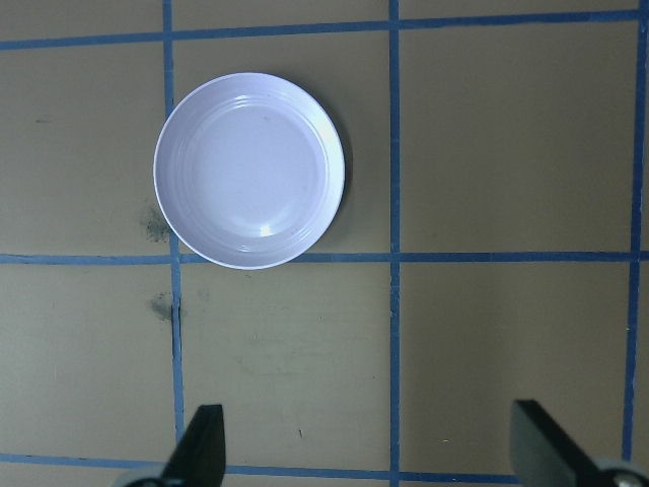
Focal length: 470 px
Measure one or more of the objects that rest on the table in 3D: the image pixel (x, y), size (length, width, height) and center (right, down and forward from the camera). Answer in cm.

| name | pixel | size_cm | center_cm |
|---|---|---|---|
| white plate | [248, 169] | [19.6, 19.3, 2.2] | [-7.9, -7.4, 49.6] |

